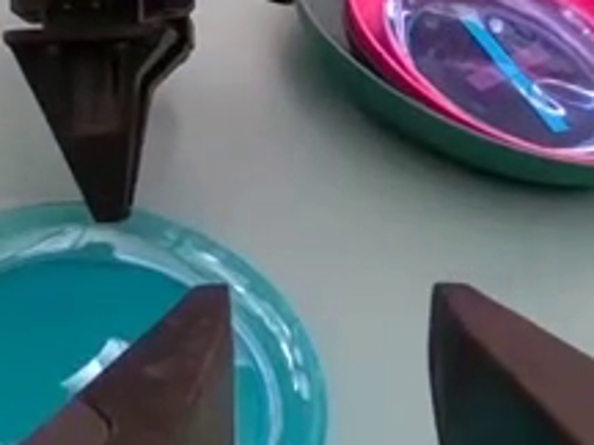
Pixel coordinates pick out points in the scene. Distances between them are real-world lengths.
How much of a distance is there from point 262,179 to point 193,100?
0.06 m

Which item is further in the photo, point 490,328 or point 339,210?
point 339,210

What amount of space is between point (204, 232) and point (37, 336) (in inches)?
3.62

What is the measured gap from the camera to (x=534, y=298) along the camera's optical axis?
16.14 inches

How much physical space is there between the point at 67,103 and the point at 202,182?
0.09 meters

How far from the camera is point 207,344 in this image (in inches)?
3.39

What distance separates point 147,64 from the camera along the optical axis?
32.3 centimetres

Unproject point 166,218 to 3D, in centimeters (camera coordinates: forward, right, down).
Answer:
(37.3, -5.5, -0.2)

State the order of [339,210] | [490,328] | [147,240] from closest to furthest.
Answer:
1. [490,328]
2. [147,240]
3. [339,210]

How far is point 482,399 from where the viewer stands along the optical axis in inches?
3.54

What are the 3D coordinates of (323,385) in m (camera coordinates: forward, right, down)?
(0.333, 0.009, 0.060)

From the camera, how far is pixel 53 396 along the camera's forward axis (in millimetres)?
294

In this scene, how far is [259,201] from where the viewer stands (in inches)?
15.83

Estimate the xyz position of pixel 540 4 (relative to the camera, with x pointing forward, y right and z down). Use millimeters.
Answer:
(539, 144, -131)

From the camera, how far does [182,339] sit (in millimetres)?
88

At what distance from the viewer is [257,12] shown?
518mm

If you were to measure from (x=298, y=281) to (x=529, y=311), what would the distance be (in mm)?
106

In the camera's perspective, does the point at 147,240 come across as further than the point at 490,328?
Yes

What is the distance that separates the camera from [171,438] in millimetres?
68

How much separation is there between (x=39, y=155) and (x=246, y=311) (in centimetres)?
11.9

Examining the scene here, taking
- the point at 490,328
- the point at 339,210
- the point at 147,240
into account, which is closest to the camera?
the point at 490,328

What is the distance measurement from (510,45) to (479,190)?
0.342 ft
